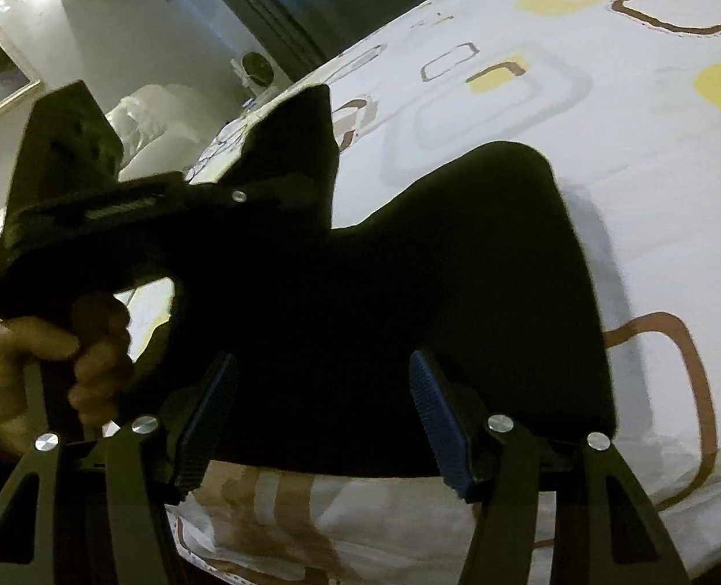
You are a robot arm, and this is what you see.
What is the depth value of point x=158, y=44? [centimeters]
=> 182.6
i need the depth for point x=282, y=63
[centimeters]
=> 262.6
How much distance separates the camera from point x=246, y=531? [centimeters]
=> 19.5
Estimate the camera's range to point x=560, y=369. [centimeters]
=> 12.3
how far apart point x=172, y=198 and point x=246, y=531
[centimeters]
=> 21.8
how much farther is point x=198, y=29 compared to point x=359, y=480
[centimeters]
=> 206.9
